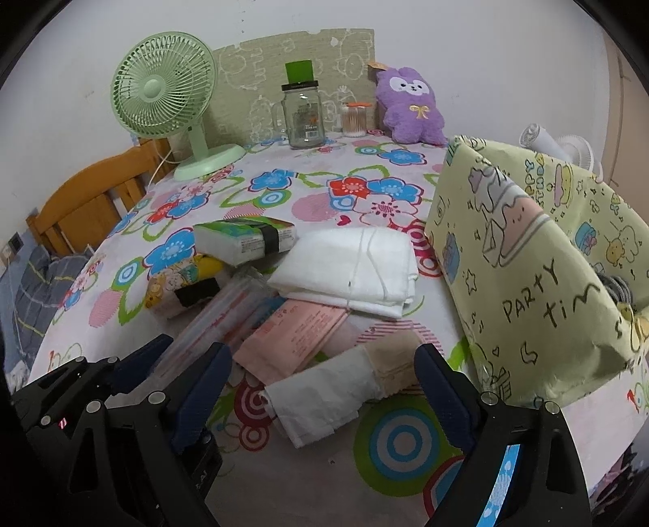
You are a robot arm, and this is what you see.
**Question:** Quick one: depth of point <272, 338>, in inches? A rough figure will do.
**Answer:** ~6in.

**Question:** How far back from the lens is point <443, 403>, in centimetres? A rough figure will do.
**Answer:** ~8cm.

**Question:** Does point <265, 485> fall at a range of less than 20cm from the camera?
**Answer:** Yes.

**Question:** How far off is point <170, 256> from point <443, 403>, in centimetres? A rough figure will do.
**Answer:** ~28cm.

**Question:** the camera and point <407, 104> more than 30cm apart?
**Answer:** Yes.

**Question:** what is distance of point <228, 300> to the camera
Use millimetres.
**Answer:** ~159mm.

